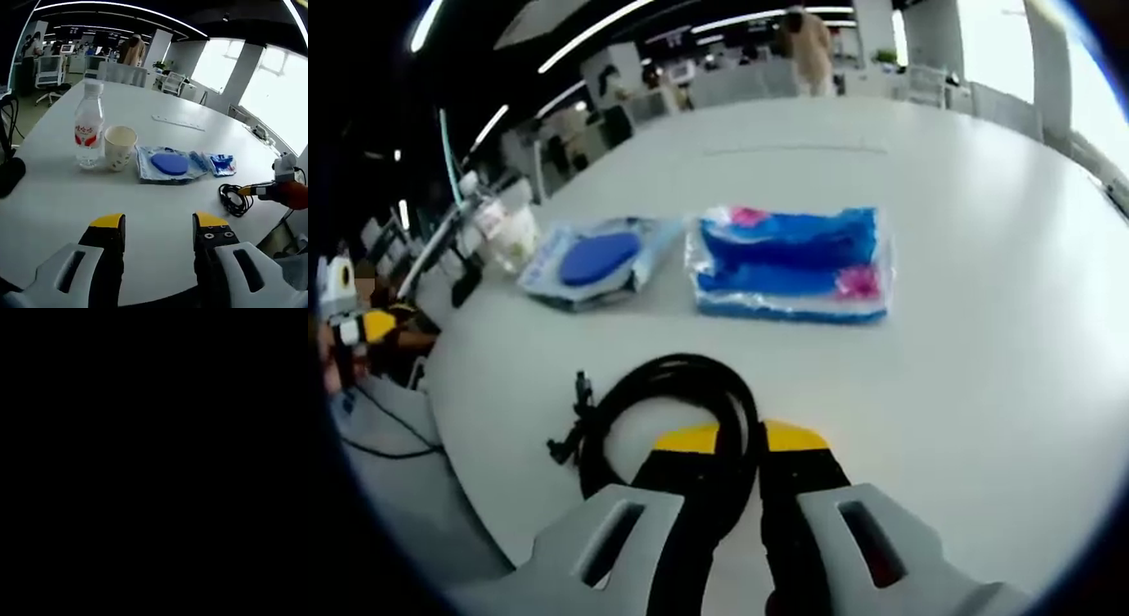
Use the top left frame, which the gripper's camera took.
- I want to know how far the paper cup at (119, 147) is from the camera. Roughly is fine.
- 9 inches
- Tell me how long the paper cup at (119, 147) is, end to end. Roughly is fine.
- 4 inches
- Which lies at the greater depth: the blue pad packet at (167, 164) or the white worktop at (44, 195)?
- the blue pad packet
